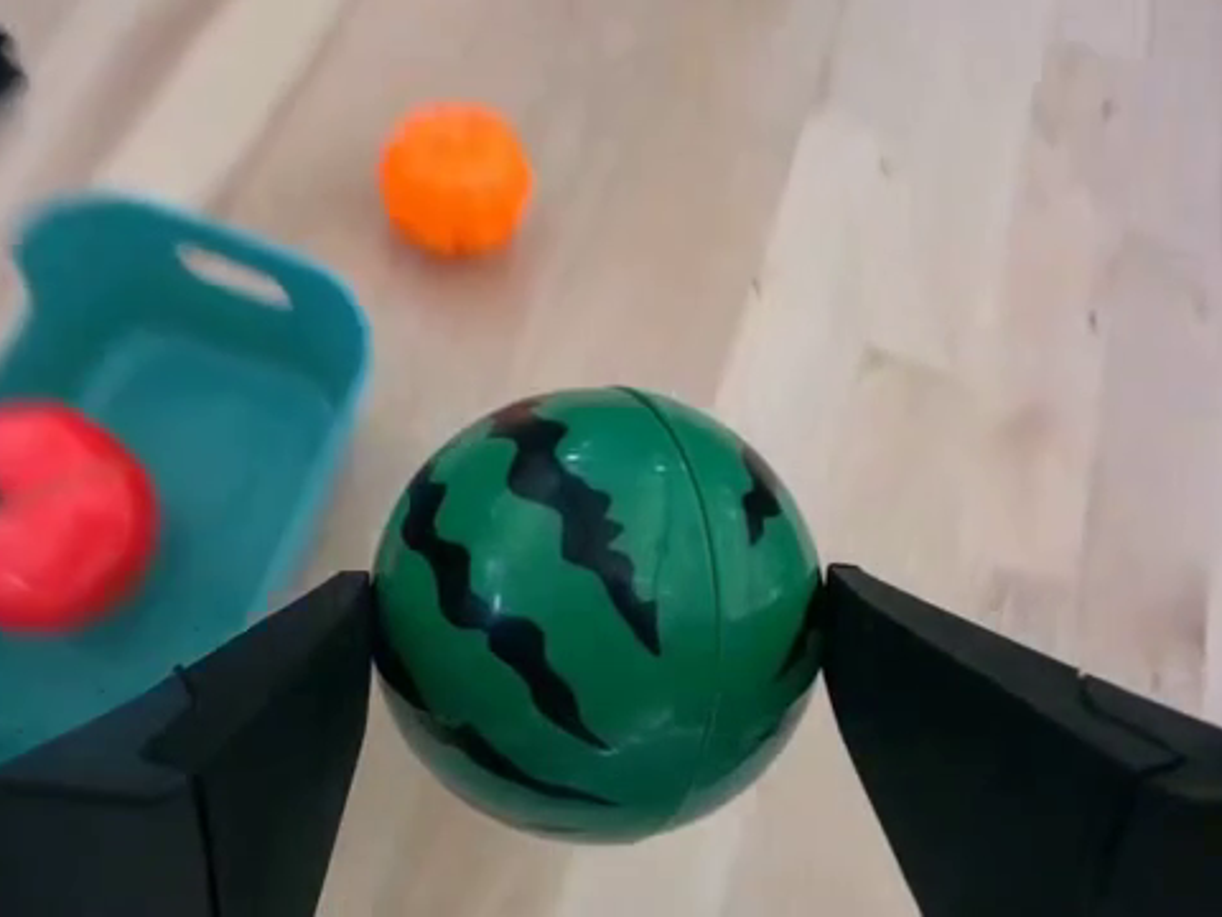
[request] What's the grasp width for the round toy watermelon?
[reply] Just about 4.9 centimetres.
[request] What's the range from the camera to the red tomato?
[reply] Approximately 19.3 centimetres.
[request] The red tomato near (29, 518) to the round toy watermelon near (599, 576), how far?
[reply] 16.3 centimetres or so.
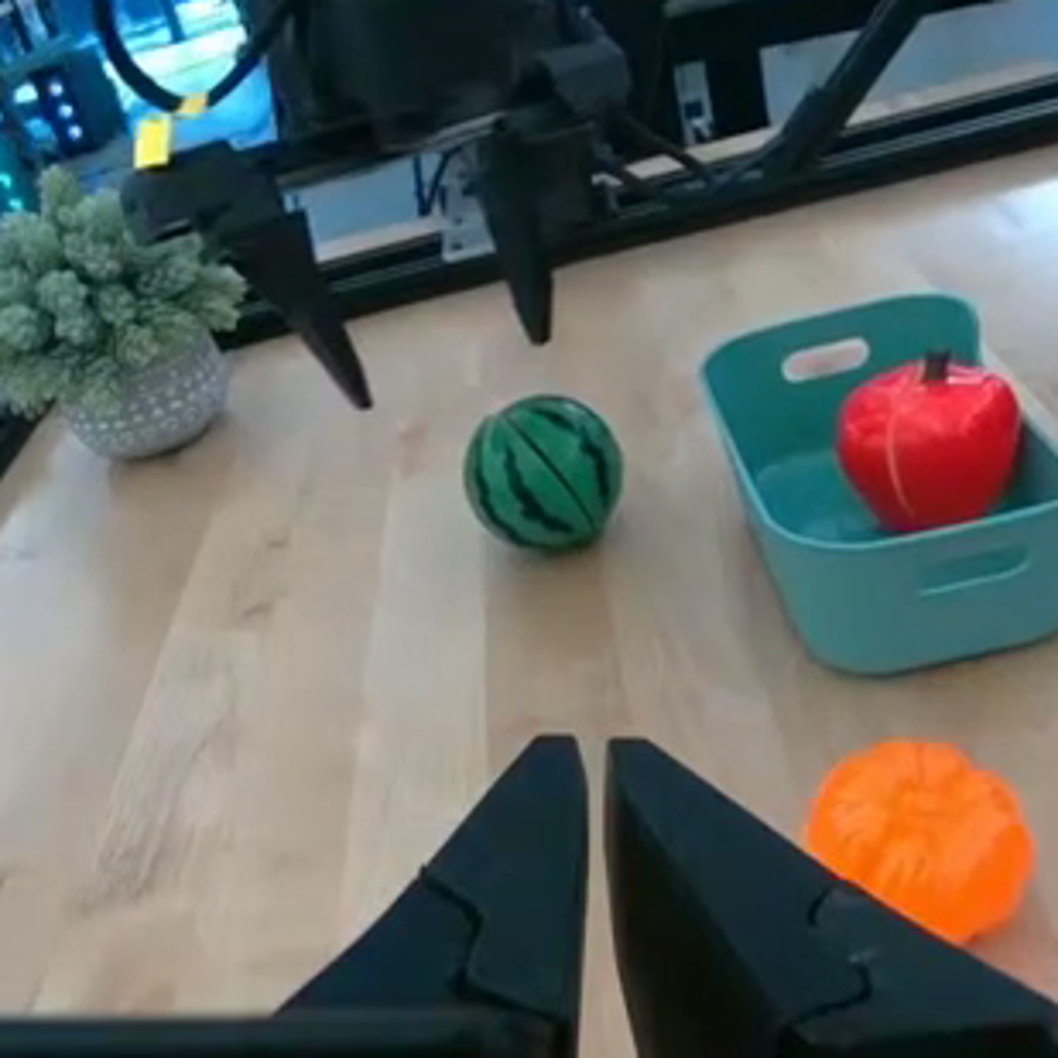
[request] What's the grasp width for the striped watermelon?
[reply] Just about 5.9 centimetres.
[request] What's the range from the camera to the striped watermelon?
[reply] Approximately 41.6 centimetres.
[request] The orange ball near (919, 833) to the striped watermelon near (546, 470), how far?
[reply] 20.6 centimetres or so.
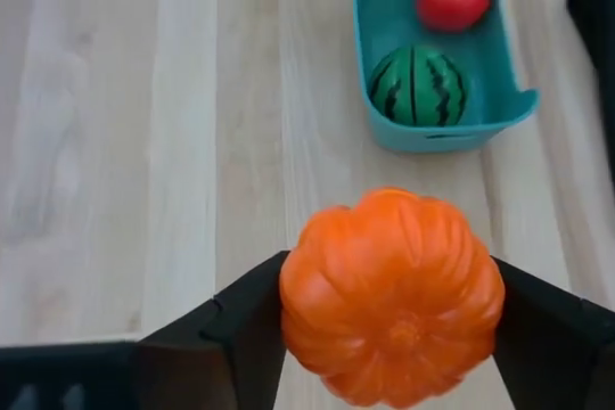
[request] What's the range from the camera to the striped watermelon?
[reply] Approximately 21.2 centimetres.
[request] The striped watermelon near (417, 89) to the teal tupperware near (390, 29), how far?
[reply] 10.2 centimetres or so.
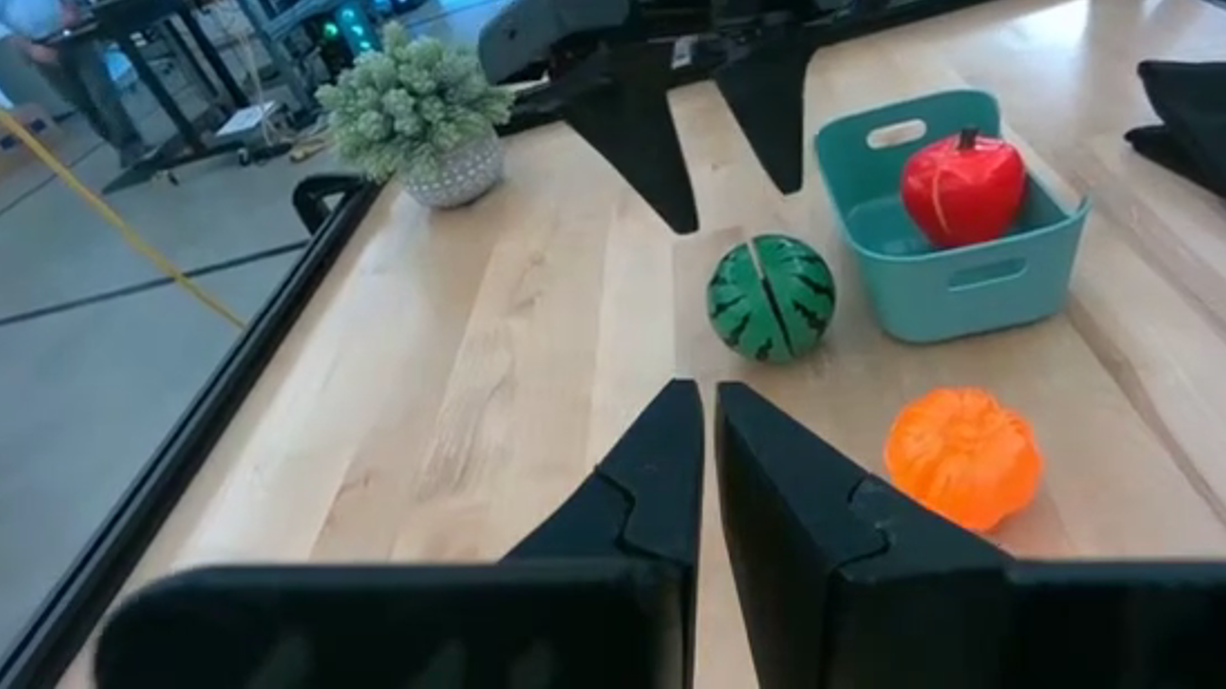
[request] What's the range from the camera to the green watermelon?
[reply] Approximately 33.5 centimetres.
[request] The orange ball near (960, 450) to the green watermelon near (770, 298), how far?
[reply] 11.2 centimetres or so.
